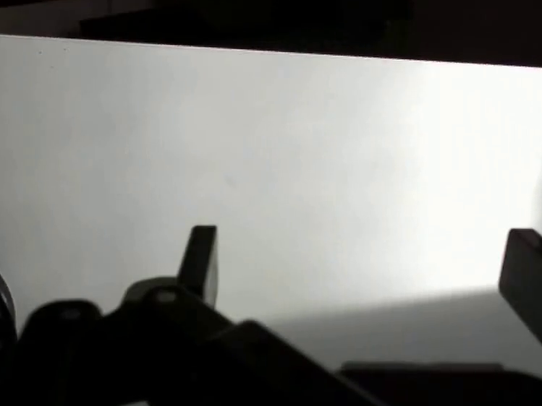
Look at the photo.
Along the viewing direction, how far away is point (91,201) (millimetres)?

437 millimetres

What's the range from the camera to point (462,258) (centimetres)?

44.6 centimetres

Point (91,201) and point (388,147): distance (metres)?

0.247 metres

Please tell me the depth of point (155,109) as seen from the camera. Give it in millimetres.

422 millimetres

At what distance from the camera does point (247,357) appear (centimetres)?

9.0 centimetres

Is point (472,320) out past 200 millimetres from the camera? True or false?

true

